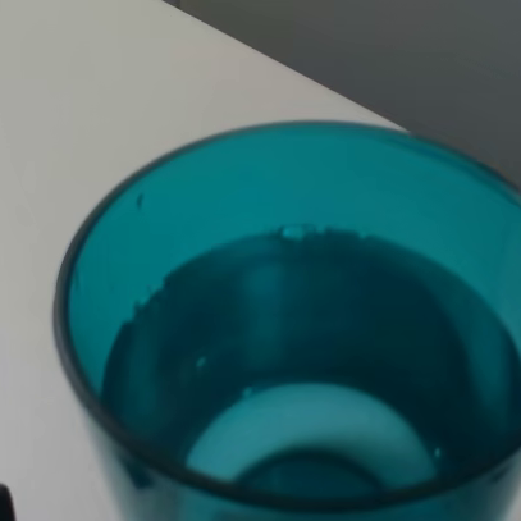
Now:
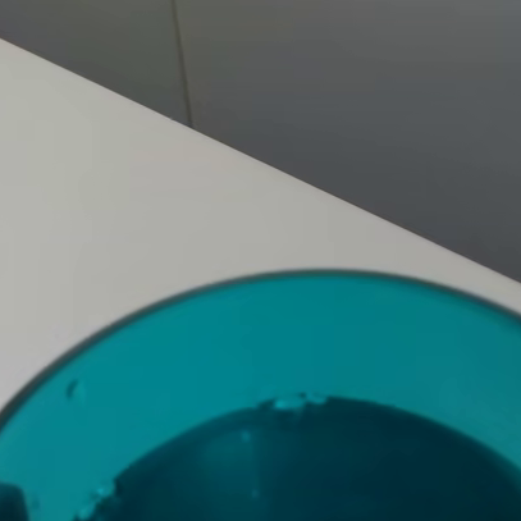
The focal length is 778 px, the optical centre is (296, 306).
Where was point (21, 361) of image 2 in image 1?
[39, 222]
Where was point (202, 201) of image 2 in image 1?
[200, 86]
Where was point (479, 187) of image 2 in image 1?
[456, 87]
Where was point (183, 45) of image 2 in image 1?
out of view
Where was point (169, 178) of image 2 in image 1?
[168, 63]
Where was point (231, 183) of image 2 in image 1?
[226, 70]
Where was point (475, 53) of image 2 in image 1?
out of view
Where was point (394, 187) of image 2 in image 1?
[377, 85]
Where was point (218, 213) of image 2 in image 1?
[214, 97]
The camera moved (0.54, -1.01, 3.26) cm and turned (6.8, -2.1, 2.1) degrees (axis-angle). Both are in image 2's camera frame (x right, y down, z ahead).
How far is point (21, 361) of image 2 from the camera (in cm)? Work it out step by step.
Match in image 1: (39, 222)
Lens distortion: small
Without the rotation = (39, 222) rotated by (-6.8, 2.1, -2.1) degrees = (70, 324)
Parallax in x = 70 - 21 = 49 px
Pixels from centre = 70 - 296 = -226 px
Depth = (focal length * move right - pixels from centre * move ahead) / parallax = (778 * 0.54 - (-226) * 3.26) / 49 = (420.12 - (-736.76)) / 49 = 1156.88 / 49 = 23.6 cm
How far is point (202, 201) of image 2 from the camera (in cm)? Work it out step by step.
Match in image 1: (200, 86)
Lens distortion: small
Without the rotation = (200, 86) rotated by (-6.8, 2.1, -2.1) degrees = (225, 187)
Parallax in x = 225 - 202 = 23 px
Pixels from centre = 225 - 296 = -71 px
Depth = (focal length * move right - pixels from centre * move ahead) / parallax = (778 * 0.54 - (-71) * 3.26) / 23 = (420.12 - (-231.46)) / 23 = 651.58 / 23 = 28.3 cm
